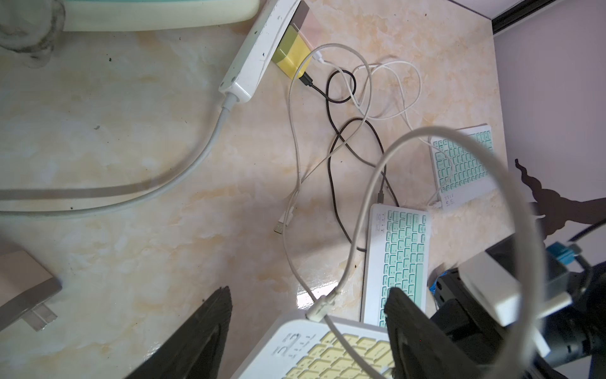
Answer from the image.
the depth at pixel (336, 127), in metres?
Depth: 0.332 m.

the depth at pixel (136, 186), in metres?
Depth: 0.217 m.

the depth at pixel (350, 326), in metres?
Depth: 0.141 m.

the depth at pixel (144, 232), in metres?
Depth: 0.218 m.

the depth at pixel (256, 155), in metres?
Depth: 0.274 m.

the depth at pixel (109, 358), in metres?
Depth: 0.201 m.

